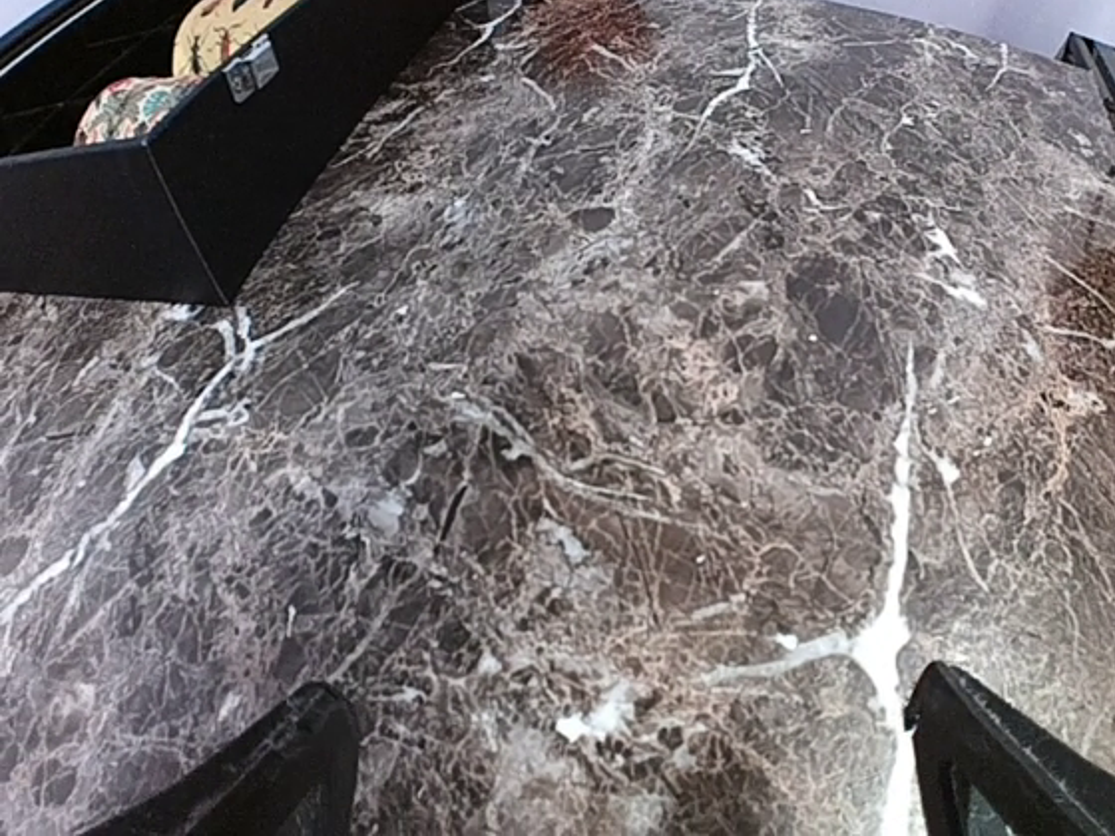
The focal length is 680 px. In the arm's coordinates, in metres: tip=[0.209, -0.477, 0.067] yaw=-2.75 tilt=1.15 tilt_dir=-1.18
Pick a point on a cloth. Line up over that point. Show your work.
Cloth: at (130, 108)
Where the gripper would land: (636, 769)
Offset right in the picture ≈ -0.193 m
Offset up in the picture ≈ 0.190 m
Picture right, in the arm's axes = (cos(yaw), sin(yaw)) = (cos(-2.75), sin(-2.75)) = (-0.924, -0.382)
Picture up, in the arm's axes = (-sin(yaw), cos(yaw)) = (0.382, -0.924)
Move = offset right × picture right + offset up × picture up = -0.193 × (-0.924, -0.382) + 0.190 × (0.382, -0.924) = (0.251, -0.102) m
Goal = tip + move = (0.209, -0.477) + (0.251, -0.102) = (0.460, -0.579) m
Distance to move = √(0.251² + (-0.102)²) = 0.271 m
Lined up to begin with (within 0.02 m)? 0.271 ≥ 0.02, so no
